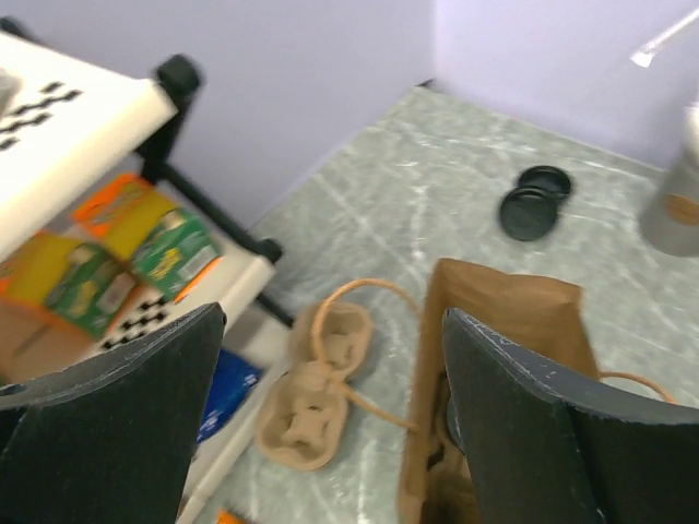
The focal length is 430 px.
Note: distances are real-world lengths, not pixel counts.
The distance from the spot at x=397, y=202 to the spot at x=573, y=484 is 0.705 meters.
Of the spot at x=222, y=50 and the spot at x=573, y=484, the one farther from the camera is the spot at x=222, y=50.
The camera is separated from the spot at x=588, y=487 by 0.062 meters.
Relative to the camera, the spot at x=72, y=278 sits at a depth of 0.374 meters.
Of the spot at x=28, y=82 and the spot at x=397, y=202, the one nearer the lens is the spot at x=28, y=82.
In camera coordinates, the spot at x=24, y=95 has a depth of 0.284 meters.
